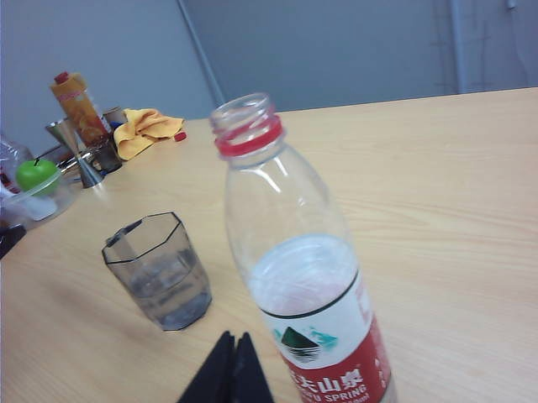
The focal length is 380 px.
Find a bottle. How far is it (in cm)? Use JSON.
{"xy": [287, 227], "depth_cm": 17.7}
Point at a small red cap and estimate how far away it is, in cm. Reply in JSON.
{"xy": [62, 77], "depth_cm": 100.6}
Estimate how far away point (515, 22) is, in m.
1.518
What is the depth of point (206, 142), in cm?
94.2
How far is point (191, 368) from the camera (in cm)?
35.2
